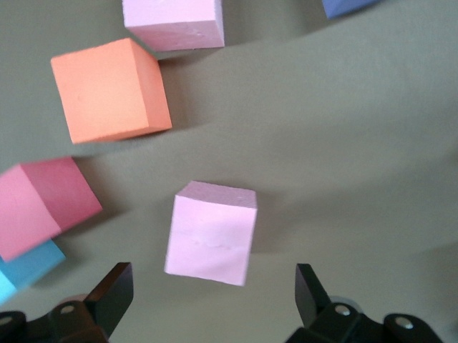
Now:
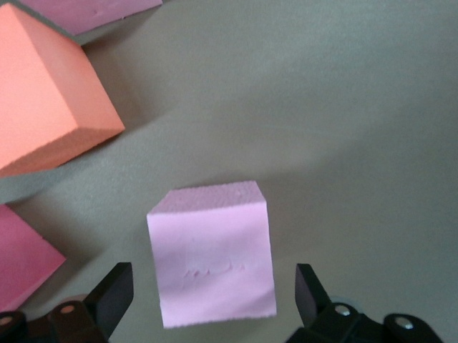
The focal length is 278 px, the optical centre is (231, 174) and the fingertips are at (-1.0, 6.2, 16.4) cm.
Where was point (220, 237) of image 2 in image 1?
[219, 224]
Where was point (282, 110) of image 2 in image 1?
[289, 145]
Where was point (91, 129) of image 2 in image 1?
[154, 127]
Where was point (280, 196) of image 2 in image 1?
[269, 208]
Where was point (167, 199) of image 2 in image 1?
[189, 186]
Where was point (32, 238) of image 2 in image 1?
[84, 187]
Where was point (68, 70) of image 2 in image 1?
[149, 83]
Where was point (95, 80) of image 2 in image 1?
[161, 88]
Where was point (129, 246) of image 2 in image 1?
[149, 212]
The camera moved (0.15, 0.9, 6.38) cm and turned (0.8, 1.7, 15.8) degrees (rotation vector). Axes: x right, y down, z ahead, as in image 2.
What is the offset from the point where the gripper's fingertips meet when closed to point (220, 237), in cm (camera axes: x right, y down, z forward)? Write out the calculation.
In image 1: (219, 224)
Lens distortion: small
Without the rotation = (219, 224) rotated by (-0.8, -1.7, -15.8) degrees = (225, 231)
Shift in y = 231 - 237 = -6 px, too small to triangulate
Estimated depth ≈ 13.9 cm
Right of the camera = (x - centre x) · depth / focal length = (220 - 231) · 13.9 / 278 = -0.6 cm
Down from the camera = (y - centre y) · depth / focal length = (237 - 174) · 13.9 / 278 = 3.2 cm
From the fingertips = (right, down, depth) - fingertips = (-0.6, 3.2, 13.9) - (-1.0, 6.2, 16.4) = (0.4, -3.0, -2.5) cm
Would closing now pinch that exact spot? no
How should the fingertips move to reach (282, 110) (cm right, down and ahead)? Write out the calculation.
In image 1: (289, 145)
Lens distortion: small
Without the rotation = (289, 145) rotated by (-0.8, -1.7, -15.8) degrees = (271, 136)
Shift in y = 136 - 110 = 26 px
Pixels from centre = 136 - 174 = -38 px
Depth = (focal length · move down - pixels from centre · move ahead) / shift = (278 · 0.9 - (-38) · 6.38) / 26 = (250.2 - (-242.44)) / 26 = 492.64 / 26 = 18.9 cm
Right of the camera = (x - centre x) · depth / focal length = (282 - 231) · 18.9 / 278 = 3.5 cm
Down from the camera = (y - centre y) · depth / focal length = (110 - 174) · 18.9 / 278 = -4.4 cm
From the fingertips = (right, down, depth) - fingertips = (3.5, -4.4, 18.9) - (-1.0, 6.2, 16.4) = (4.5, -10.6, 2.5) cm
Would closing now pinch that exact spot? no
